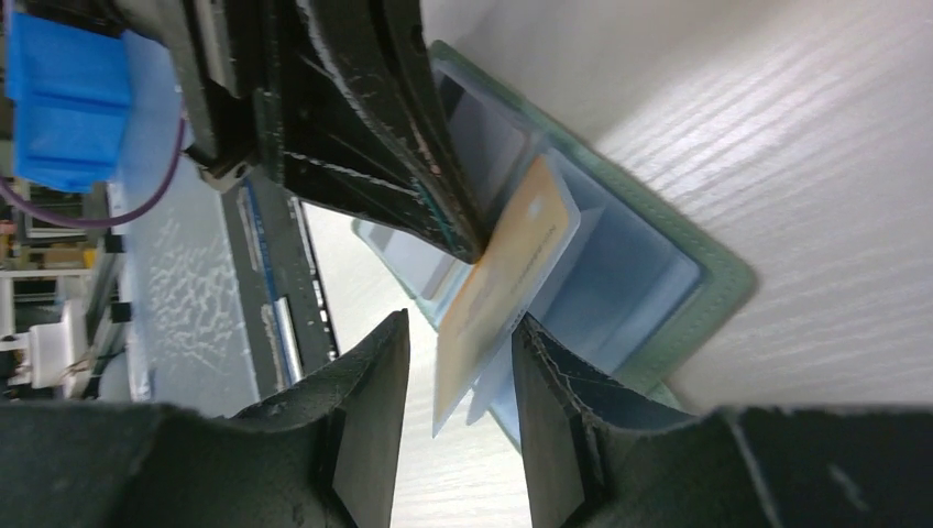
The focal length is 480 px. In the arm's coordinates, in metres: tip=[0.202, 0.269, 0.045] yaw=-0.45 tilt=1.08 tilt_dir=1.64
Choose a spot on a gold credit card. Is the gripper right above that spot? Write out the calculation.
Gold credit card: pixel (539, 220)
Spot straight below the gripper: (479, 316)
Error right in the image ≈ 0.022 m
Error up in the image ≈ 0.030 m
Image right, in the arm's axes = (cos(yaw), sin(yaw)) = (cos(-0.45), sin(-0.45)) = (0.900, -0.435)
Image up, in the arm's axes = (-sin(yaw), cos(yaw)) = (0.435, 0.900)
Move = error right × image right + error up × image up = 0.022 × (0.900, -0.435) + 0.030 × (0.435, 0.900) = (0.033, 0.017) m
New position = tip + move = (0.202, 0.269) + (0.033, 0.017) = (0.235, 0.286) m
Distance to move = √(0.033² + 0.017²) = 0.037 m
Lined up (within 0.02 m)? 0.037 ≥ 0.02, so no
